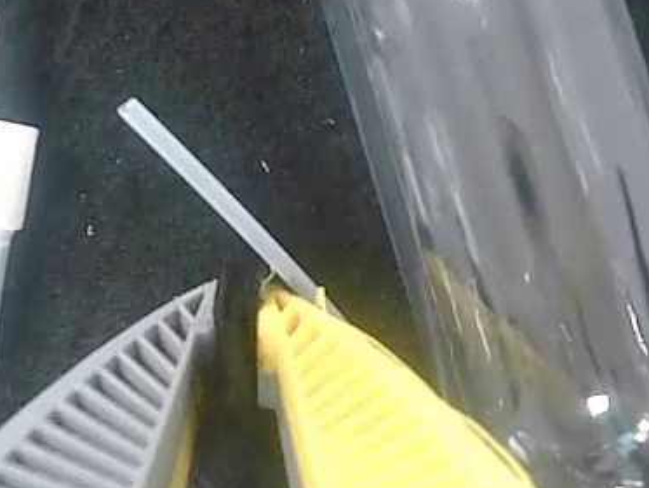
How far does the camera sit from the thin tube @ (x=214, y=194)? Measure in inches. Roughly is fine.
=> 6 inches
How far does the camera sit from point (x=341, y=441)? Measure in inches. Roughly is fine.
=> 4 inches
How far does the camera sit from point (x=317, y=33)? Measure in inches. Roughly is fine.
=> 6 inches
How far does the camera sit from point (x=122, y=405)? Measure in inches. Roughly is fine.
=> 4 inches
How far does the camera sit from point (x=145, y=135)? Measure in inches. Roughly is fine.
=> 6 inches
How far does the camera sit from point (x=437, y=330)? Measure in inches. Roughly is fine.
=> 5 inches
